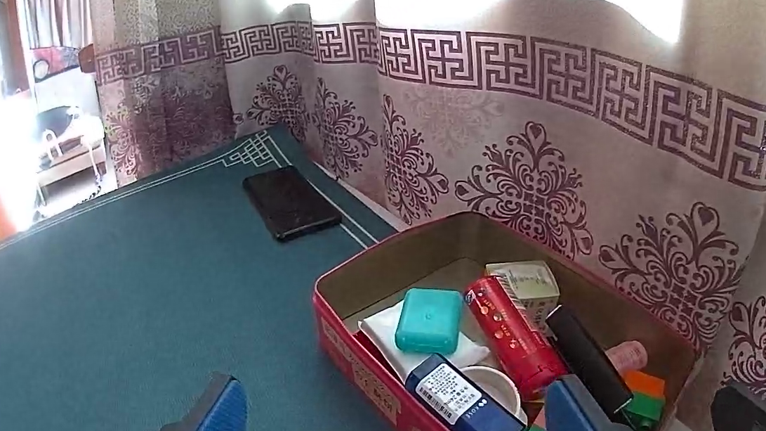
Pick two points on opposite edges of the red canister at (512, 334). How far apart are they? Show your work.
True size ≈ 2.8 cm
Endpoints: (493, 347), (529, 323)
Size in pixels = √((529 − 493)² + (347 − 323)²) = 43 px
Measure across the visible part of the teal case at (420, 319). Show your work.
True size ≈ 3.8 cm
Endpoints: (399, 317), (459, 325)
Size in pixels = √((459 − 399)² + (325 − 317)²) = 61 px
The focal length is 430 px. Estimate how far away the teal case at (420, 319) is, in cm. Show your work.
Depth = focal length × true size / size in pixels = 430 × 3.8 / 61 = 26.8 cm
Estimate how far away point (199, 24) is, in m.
0.516
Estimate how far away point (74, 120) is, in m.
2.322
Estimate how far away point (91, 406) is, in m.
0.275
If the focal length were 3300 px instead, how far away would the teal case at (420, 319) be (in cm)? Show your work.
Depth = focal length × true size / size in pixels = 3300 × 3.8 / 61 = 205.6 cm
